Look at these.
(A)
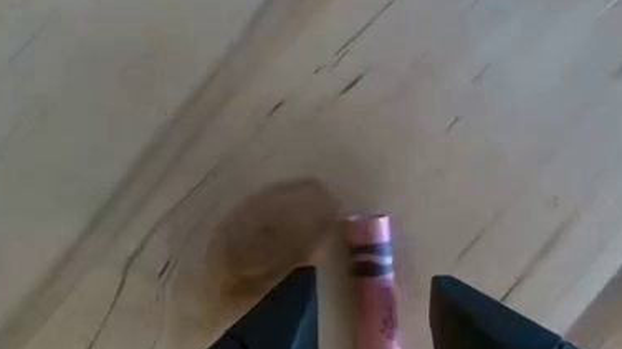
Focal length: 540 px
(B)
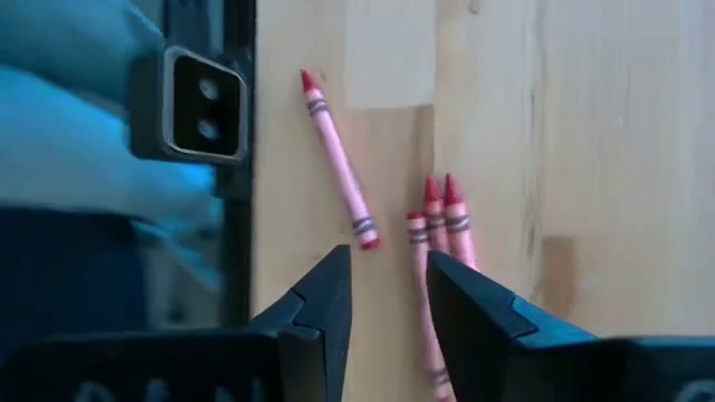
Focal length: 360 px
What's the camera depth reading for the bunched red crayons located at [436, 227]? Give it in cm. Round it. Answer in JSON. {"estimate_cm": 16}
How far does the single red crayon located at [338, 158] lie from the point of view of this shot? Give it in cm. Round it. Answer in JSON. {"estimate_cm": 17}
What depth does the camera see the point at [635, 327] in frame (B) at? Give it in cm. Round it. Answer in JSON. {"estimate_cm": 14}
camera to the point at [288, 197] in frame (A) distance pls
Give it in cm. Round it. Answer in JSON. {"estimate_cm": 11}
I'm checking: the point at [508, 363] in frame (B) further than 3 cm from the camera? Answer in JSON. {"estimate": true}
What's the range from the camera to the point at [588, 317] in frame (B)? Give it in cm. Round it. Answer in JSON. {"estimate_cm": 14}
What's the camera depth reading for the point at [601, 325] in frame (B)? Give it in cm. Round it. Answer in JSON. {"estimate_cm": 14}
